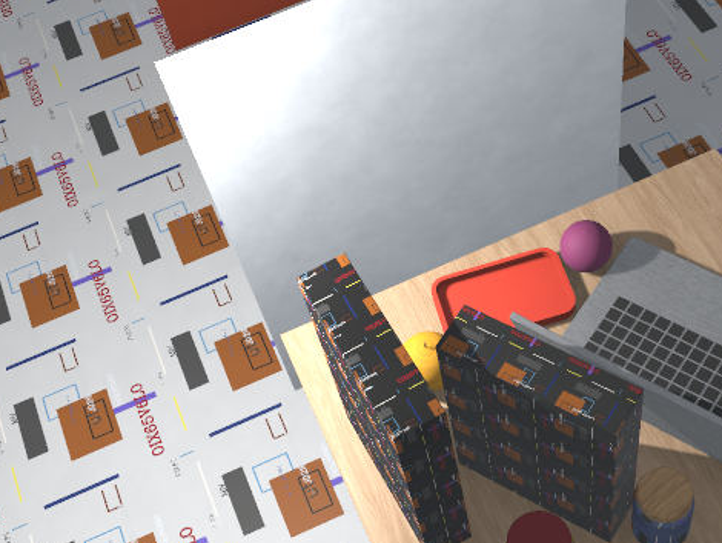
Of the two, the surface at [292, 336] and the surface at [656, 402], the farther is the surface at [292, 336].
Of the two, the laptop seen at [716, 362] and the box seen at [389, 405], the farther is the laptop.
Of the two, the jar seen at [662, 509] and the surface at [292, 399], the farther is the surface at [292, 399].
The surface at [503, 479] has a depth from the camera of one hundred thirty-six centimetres.
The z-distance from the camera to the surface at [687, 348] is one hundred forty-three centimetres.
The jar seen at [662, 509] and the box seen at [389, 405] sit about thirty-four centimetres from each other.
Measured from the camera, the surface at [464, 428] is one hundred thirty-one centimetres away.
